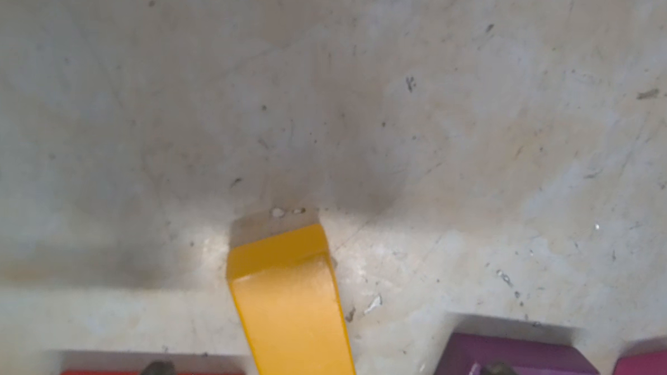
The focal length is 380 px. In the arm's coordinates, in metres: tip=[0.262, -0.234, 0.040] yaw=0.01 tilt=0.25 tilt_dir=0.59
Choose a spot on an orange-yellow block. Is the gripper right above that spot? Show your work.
Orange-yellow block: pixel (279, 272)
Where the gripper would land: (305, 331)
Offset right in the image ≈ -0.007 m
Offset up in the image ≈ 0.020 m
Image right, in the arm's axes = (cos(yaw), sin(yaw)) = (cos(0.01), sin(0.01)) = (1.000, 0.010)
Image up, in the arm's axes = (-sin(yaw), cos(yaw)) = (-0.010, 1.000)
Move = offset right * image right + offset up * image up = -0.007 * (1.000, 0.010) + 0.020 * (-0.010, 1.000) = (-0.007, 0.020) m
Goal = tip + move = (0.262, -0.234) + (-0.007, 0.020) = (0.255, -0.214) m
Length of the move = sqrt((-0.007)^2 + 0.020^2) = 0.021 m
Lined up (within 0.02 m)? 0.021 >= 0.02, so no
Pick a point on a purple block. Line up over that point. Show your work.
Purple block: pixel (556, 370)
Where the gripper would land: (305, 331)
Offset right in the image ≈ 0.092 m
Offset up in the image ≈ -0.036 m
Image right, in the arm's axes = (cos(yaw), sin(yaw)) = (cos(0.01), sin(0.01)) = (1.000, 0.010)
Image up, in the arm's axes = (-sin(yaw), cos(yaw)) = (-0.010, 1.000)
Move = offset right * image right + offset up * image up = 0.092 * (1.000, 0.010) + (-0.036) * (-0.010, 1.000) = (0.092, -0.035) m
Goal = tip + move = (0.262, -0.234) + (0.092, -0.035) = (0.354, -0.269) m
Length of the move = sqrt(0.092^2 + (-0.035)^2) = 0.098 m
Already lined up (within 0.02 m)? 0.098 >= 0.02, so no
